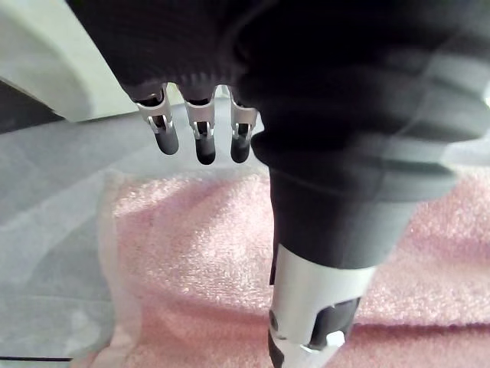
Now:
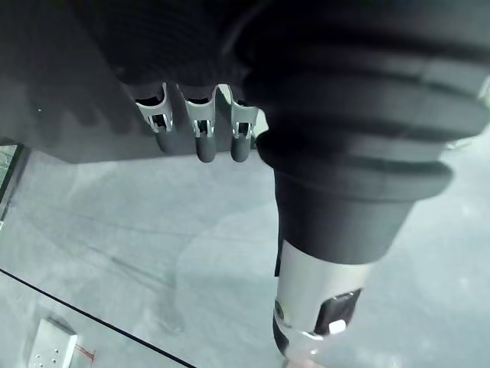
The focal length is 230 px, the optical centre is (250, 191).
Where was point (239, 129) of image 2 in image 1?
on the gripper
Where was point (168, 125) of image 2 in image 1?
on the gripper
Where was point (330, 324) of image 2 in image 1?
on the gripper
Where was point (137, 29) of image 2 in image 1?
on the gripper
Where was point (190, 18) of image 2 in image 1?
on the gripper
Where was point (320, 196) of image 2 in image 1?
on the gripper
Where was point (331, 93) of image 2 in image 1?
on the gripper
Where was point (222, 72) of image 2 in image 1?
on the gripper
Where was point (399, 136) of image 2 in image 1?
on the gripper
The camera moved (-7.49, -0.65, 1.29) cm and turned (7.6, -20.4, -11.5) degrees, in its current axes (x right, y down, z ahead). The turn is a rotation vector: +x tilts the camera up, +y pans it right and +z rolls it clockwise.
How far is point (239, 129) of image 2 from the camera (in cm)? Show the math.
In image 1: it moves with the camera, so can't triangulate
Estimated depth ≈ 14.8 cm
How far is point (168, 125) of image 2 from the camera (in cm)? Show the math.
In image 1: it moves with the camera, so can't triangulate
Estimated depth ≈ 15.0 cm
